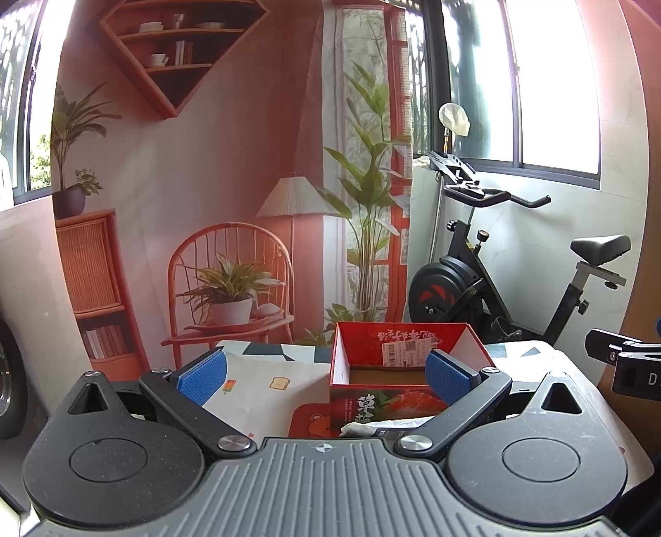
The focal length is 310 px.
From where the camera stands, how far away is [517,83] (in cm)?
114.6

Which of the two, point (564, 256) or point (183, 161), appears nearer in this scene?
point (183, 161)

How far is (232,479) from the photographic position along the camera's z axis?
0.156 feet

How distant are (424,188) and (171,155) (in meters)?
1.311

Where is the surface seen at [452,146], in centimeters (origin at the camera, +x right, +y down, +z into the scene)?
(77.9, -80.8, 164.6)

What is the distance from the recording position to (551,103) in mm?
1032

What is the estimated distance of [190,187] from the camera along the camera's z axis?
2.636ft

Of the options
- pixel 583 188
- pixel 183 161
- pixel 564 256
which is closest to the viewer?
pixel 183 161

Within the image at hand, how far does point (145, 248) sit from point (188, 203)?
0.599 feet

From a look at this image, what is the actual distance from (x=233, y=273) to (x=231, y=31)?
2.565ft

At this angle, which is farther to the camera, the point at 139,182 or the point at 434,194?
the point at 434,194

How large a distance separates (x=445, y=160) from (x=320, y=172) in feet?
2.174

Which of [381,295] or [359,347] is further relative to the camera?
[381,295]

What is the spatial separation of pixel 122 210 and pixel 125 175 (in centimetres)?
10.0

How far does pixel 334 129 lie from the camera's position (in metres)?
0.945

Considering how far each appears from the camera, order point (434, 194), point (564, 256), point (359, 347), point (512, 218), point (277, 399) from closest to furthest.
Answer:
point (277, 399), point (359, 347), point (564, 256), point (512, 218), point (434, 194)

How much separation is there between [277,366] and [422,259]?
1.234 metres

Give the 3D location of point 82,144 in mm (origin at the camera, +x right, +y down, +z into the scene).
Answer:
(-679, -375, 603)

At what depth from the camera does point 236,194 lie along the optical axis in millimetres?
873

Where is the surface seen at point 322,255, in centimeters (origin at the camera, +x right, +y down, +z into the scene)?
(-0.9, -8.0, 106.8)

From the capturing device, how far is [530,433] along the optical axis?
0.054 m

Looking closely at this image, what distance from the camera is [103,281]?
0.743 m

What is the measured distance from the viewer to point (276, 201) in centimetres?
93.4
